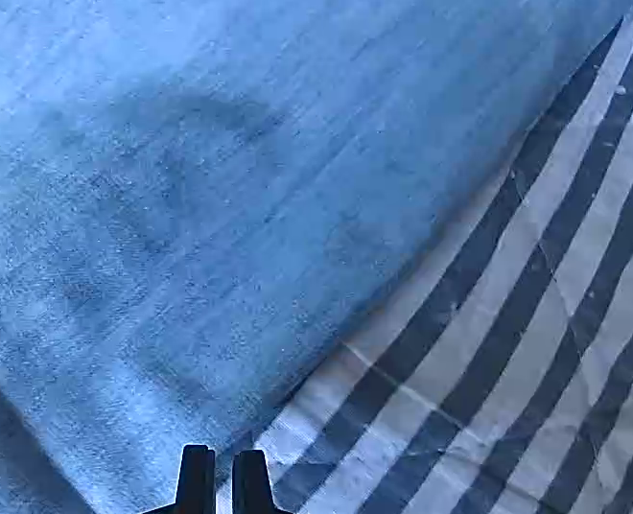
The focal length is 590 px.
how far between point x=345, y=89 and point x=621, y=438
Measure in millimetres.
Approximately 145 mm.
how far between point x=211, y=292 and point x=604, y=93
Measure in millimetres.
Approximately 184 mm.
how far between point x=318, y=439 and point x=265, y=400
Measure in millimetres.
Approximately 20 mm.
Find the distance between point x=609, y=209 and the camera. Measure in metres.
Close to 0.201 m.
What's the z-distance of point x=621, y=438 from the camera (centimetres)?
Approximately 16.7 cm.
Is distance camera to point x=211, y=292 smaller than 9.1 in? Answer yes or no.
Yes
